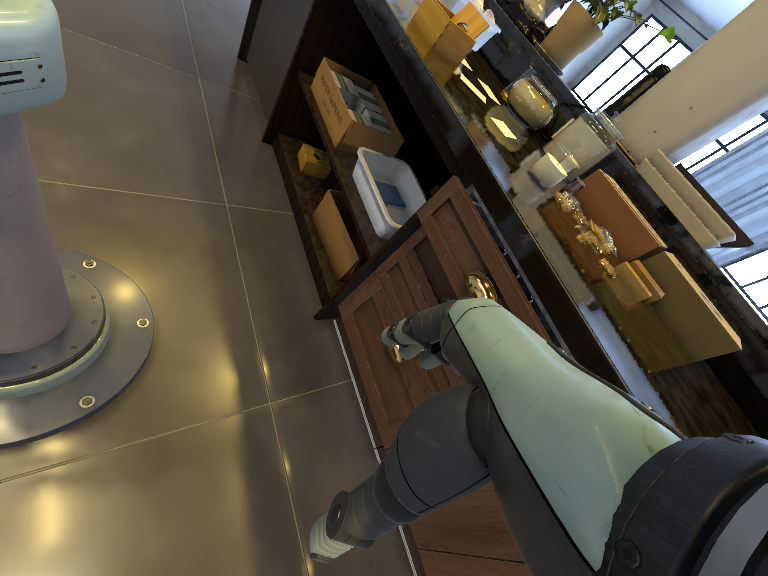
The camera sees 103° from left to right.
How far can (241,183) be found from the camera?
1342 millimetres

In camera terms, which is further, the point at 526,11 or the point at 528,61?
the point at 526,11

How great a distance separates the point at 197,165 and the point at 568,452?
5.032ft

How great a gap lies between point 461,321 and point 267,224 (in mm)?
1334

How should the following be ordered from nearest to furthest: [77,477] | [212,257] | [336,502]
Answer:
[336,502] → [77,477] → [212,257]

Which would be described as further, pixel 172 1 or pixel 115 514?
pixel 172 1

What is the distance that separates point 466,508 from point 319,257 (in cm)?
97.5

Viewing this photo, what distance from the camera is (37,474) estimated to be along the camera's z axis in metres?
0.641

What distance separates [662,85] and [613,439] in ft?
4.819

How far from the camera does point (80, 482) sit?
0.669 meters

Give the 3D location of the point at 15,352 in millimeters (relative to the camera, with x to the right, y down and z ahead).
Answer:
(-736, 129, 611)

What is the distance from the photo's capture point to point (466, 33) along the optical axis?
82.0cm

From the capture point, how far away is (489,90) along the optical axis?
3.414ft

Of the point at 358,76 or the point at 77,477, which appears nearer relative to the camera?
the point at 77,477

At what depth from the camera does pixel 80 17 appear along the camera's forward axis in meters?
1.280

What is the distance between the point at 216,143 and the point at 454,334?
1.616 metres

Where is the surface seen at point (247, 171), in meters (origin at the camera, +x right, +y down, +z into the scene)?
(-0.623, -0.531, 1.396)

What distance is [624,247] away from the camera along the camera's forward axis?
88.2 cm

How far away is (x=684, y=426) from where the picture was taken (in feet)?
1.671

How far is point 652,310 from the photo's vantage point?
81.7cm

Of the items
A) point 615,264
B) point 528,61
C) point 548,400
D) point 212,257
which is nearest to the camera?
point 548,400

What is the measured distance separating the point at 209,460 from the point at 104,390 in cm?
30.7

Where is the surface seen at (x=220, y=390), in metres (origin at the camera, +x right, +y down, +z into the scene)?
(-0.485, 0.304, 0.908)
